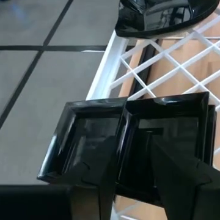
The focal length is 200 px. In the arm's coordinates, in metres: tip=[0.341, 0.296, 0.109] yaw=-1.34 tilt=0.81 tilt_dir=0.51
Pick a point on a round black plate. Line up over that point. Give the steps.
Round black plate: pixel (165, 14)
Going straight down, the gripper lands at: (137, 149)
Gap right in the picture ≈ 0.028 m
Gap up in the picture ≈ 0.125 m
Picture right, in the arm's axes = (cos(yaw), sin(yaw)) = (cos(-1.34), sin(-1.34)) = (0.229, -0.973)
Picture up, in the arm's axes = (-sin(yaw), cos(yaw)) = (0.973, 0.229)
Move = gap right × picture right + gap up × picture up = 0.028 × (0.229, -0.973) + 0.125 × (0.973, 0.229) = (0.128, 0.001) m
Goal = tip + move = (0.341, 0.296) + (0.128, 0.001) = (0.469, 0.297) m
Distance to move = √(0.128² + 0.001²) = 0.128 m
Lined up before moving (within 0.02 m)? 0.128 ≥ 0.02, so no
